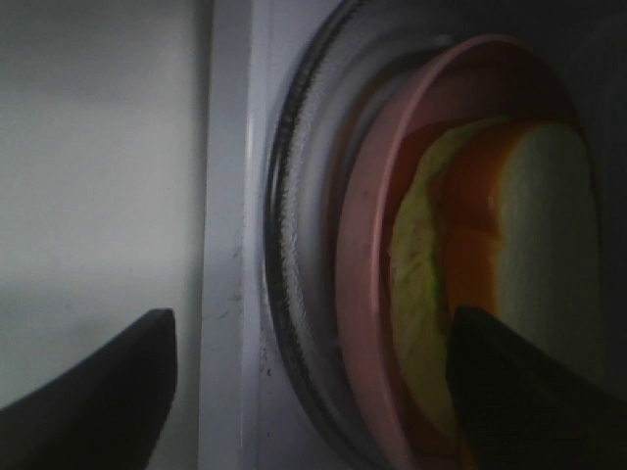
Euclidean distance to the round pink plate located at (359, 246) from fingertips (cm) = 4.7
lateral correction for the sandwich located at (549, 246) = right
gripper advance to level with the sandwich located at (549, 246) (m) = 0.080
